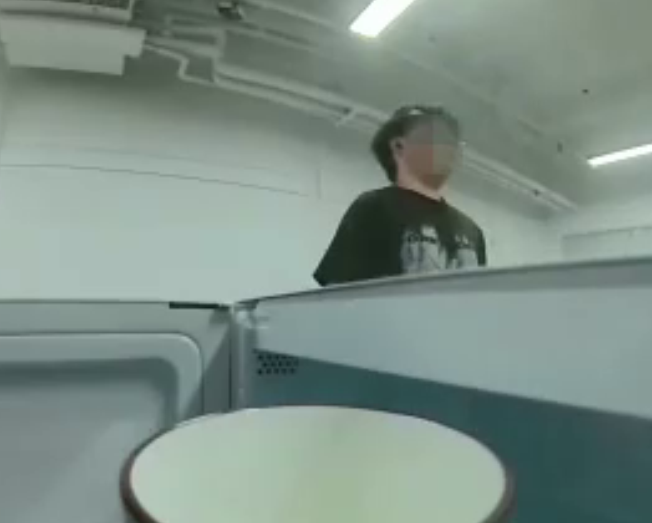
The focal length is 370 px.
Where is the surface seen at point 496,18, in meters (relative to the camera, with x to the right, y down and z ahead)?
(1.531, -2.294, 3.156)

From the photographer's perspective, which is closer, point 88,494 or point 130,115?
point 88,494

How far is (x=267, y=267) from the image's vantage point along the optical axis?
3199mm

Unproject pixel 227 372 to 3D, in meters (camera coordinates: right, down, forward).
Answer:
(-0.071, 0.077, 0.254)

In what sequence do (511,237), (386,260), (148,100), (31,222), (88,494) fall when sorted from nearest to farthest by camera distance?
(88,494) → (386,260) → (31,222) → (148,100) → (511,237)

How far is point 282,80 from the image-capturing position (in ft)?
9.290

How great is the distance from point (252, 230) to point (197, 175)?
0.635 metres

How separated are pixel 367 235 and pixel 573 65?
13.619 ft

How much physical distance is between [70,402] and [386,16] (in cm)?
259.2

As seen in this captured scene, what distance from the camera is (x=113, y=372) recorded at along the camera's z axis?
218mm

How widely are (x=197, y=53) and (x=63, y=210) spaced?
150.3 centimetres

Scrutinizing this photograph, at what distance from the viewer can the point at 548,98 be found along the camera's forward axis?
13.724 ft

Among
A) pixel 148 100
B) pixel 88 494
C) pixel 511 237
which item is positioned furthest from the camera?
pixel 511 237

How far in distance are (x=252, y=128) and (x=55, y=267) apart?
197.4 centimetres

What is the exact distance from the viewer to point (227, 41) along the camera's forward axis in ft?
10.014

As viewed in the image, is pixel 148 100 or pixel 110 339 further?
pixel 148 100

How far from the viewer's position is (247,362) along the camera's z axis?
0.254 m

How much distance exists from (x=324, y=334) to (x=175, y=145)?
3.218 m

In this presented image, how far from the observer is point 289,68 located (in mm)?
3358

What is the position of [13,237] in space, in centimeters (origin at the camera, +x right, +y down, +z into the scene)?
(-226.5, -27.8, 232.2)

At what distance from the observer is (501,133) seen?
4.761 meters

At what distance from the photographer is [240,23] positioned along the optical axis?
2747 millimetres
